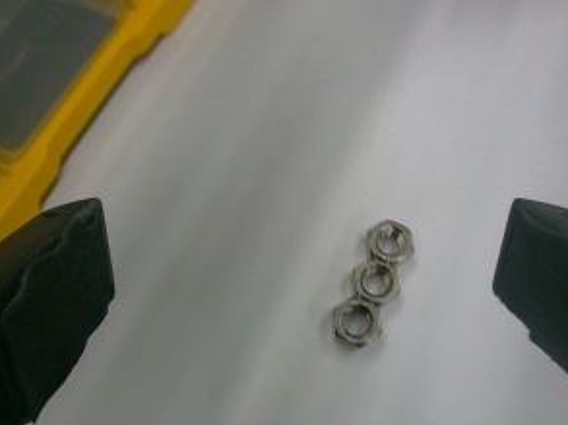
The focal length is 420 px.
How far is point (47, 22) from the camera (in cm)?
20.3
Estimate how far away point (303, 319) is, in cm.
20.5
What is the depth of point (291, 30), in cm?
27.4
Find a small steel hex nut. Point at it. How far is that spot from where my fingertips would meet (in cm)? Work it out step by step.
Where the fingertips would meet: at (311, 240), depth ≈ 11.2 cm
Small steel hex nut: at (353, 305), depth ≈ 19.9 cm
Ahead = object depth - fingertip depth = 19.9 - 11.2 = 8.7 cm
Right of the fingertips ≈ 2.8 cm
Down from the fingertips ≈ 3.2 cm
Distance = sqrt(ahead^2 + right^2 + down^2) = sqrt(8.7^2 + 2.8^2 + 3.2^2) = 9.7 cm
